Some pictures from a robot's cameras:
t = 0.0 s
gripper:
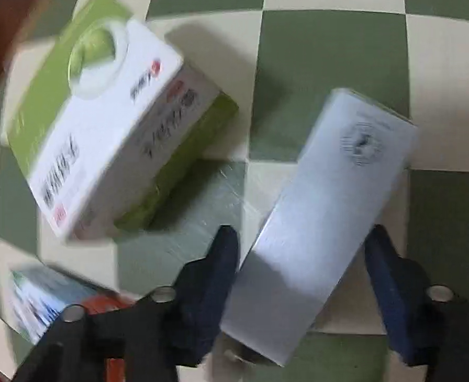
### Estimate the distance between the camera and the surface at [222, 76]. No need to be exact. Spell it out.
Six inches

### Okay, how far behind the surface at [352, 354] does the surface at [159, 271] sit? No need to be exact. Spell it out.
One inch

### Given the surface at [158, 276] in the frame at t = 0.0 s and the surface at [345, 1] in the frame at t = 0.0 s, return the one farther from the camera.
The surface at [158, 276] in the frame at t = 0.0 s

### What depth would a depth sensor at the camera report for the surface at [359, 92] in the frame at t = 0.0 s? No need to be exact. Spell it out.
Five inches

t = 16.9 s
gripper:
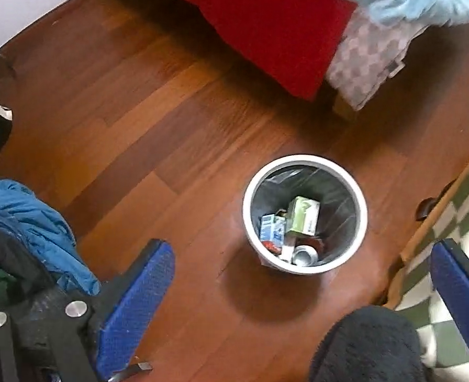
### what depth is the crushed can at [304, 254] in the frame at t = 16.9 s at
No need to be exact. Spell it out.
Twenty-nine inches

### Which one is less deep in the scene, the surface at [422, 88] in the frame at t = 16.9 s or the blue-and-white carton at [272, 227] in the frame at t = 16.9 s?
The blue-and-white carton at [272, 227] in the frame at t = 16.9 s

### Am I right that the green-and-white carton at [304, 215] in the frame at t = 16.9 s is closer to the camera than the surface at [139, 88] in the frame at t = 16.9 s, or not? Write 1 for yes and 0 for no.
1

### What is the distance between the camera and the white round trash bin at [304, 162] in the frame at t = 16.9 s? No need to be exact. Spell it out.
Twenty-six inches

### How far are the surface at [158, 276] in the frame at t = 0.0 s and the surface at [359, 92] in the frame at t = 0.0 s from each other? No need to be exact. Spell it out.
Five inches

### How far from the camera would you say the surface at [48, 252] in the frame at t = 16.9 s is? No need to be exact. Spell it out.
Twenty-seven inches

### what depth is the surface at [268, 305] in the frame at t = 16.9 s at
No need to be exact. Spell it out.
Thirty-one inches

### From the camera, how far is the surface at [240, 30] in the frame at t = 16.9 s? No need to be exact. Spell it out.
Thirty-eight inches

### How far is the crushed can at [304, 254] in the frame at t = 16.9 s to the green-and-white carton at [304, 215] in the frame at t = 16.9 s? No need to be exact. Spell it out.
Four inches

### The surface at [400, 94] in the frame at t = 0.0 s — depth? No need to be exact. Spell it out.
Five inches

